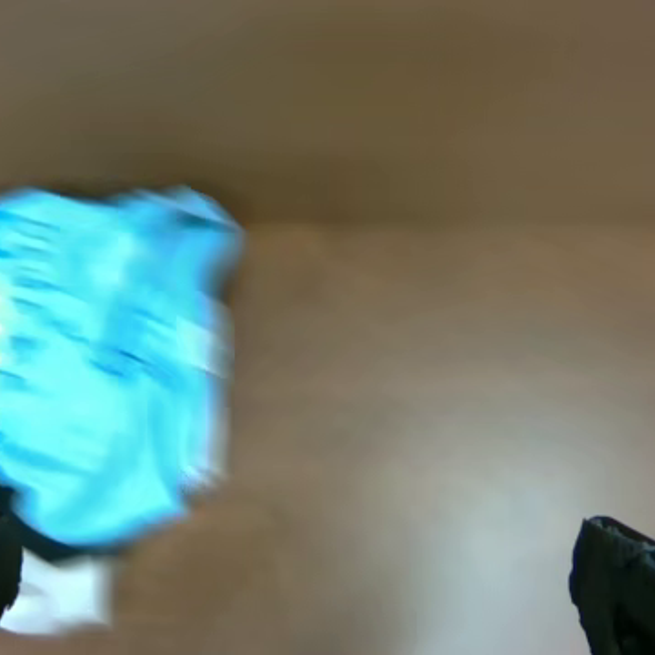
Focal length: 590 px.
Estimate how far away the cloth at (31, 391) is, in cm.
37.0
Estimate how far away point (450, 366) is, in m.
0.470
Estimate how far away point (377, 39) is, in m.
0.326
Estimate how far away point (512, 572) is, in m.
0.407
